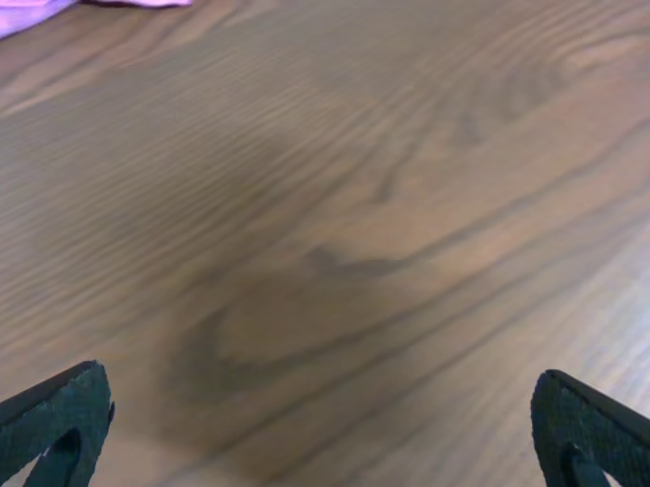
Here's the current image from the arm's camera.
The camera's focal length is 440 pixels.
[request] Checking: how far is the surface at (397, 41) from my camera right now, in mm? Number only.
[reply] 311
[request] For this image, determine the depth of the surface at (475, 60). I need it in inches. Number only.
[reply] 12.1
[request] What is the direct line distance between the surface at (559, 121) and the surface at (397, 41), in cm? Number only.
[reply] 12.2
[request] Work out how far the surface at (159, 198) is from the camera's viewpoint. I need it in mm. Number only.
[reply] 232
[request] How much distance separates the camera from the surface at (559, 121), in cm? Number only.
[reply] 28.3
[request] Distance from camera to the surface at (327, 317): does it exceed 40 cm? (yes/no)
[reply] No
